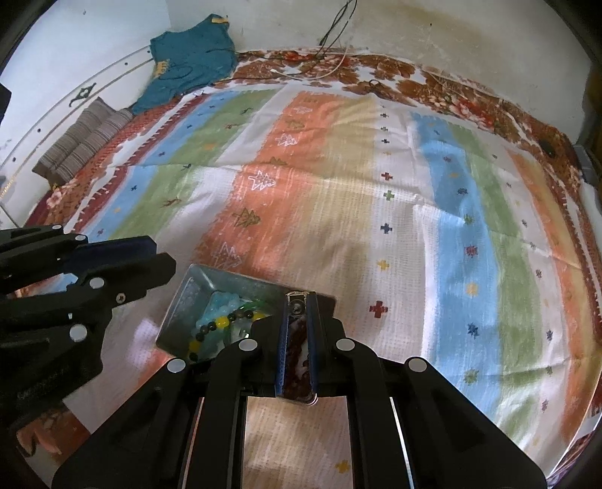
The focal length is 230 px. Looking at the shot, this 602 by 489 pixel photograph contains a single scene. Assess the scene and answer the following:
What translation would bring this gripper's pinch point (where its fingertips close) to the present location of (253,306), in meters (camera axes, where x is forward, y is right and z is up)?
(0.105, -0.050, -0.027)

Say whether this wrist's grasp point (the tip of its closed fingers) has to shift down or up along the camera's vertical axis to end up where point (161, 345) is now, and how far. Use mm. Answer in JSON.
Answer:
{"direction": "down", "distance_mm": 48}

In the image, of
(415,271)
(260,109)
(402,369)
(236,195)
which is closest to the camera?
(402,369)

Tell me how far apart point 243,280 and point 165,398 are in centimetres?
15.1

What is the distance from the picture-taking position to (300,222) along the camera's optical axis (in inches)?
11.99

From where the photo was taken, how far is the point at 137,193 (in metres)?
0.347

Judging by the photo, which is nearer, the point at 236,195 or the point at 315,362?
the point at 315,362

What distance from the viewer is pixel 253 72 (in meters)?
0.650

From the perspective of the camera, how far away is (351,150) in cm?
38.0

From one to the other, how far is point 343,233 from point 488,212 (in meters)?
0.279

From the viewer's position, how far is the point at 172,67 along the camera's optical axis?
23.74 inches

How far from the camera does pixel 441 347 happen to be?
0.665ft

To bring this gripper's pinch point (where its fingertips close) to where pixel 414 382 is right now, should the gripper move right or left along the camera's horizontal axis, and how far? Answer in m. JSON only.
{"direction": "right", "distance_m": 0.035}

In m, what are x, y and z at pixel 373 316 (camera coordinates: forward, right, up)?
(0.226, 0.076, -0.074)

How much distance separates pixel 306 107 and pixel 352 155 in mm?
216

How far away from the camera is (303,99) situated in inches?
19.77

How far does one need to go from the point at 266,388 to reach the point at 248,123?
50.5 cm

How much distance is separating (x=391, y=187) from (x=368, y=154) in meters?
0.086

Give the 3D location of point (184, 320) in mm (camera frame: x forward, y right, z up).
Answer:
(194, -111, -72)

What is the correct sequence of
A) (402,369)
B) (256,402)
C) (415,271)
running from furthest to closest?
(415,271)
(256,402)
(402,369)

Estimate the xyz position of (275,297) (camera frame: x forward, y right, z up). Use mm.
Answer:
(210, -23, -48)

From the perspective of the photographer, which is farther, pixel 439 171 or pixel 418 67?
pixel 418 67

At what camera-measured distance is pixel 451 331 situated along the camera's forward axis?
212 millimetres

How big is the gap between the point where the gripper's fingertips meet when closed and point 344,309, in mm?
122

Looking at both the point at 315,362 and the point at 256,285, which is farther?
the point at 256,285

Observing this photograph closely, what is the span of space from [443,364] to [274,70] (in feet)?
2.961

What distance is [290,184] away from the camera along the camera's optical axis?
0.337 metres
